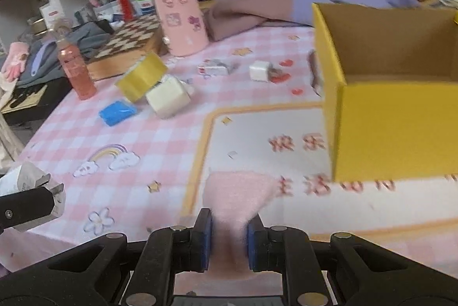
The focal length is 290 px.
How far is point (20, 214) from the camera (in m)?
0.13
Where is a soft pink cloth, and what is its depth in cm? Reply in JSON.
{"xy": [236, 199], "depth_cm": 13.1}
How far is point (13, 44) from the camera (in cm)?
68.2
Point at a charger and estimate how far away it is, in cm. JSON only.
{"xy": [19, 185], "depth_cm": 14.6}
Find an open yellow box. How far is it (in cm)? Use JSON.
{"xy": [428, 124], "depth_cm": 20.6}
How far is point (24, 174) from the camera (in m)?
0.15
